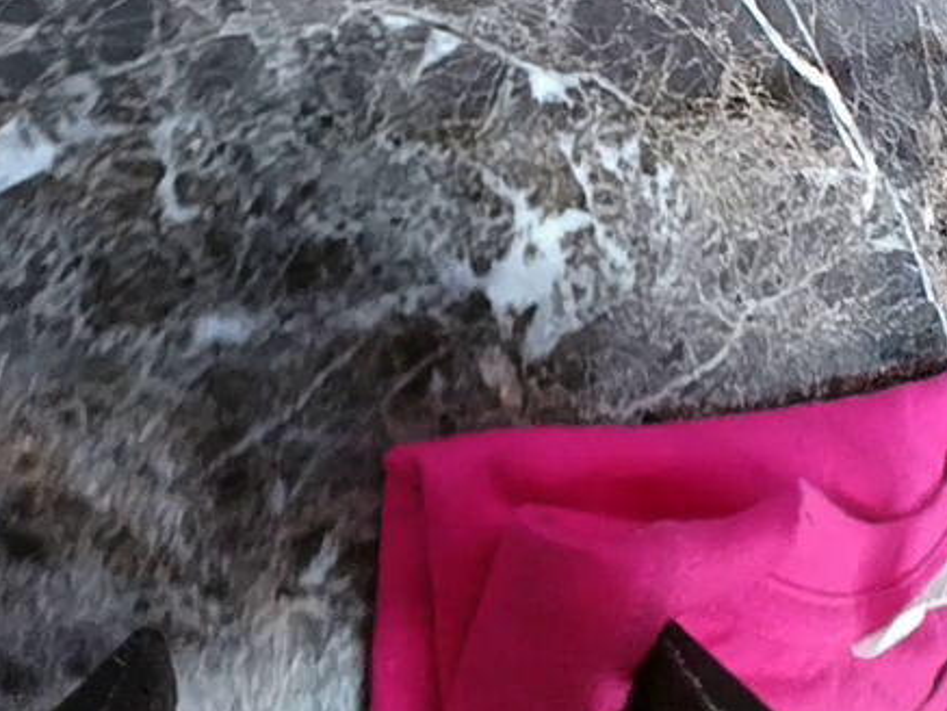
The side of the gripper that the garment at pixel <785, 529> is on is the right.
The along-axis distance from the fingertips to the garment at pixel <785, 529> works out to 0.020 m.
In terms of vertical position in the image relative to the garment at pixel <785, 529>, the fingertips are further down.
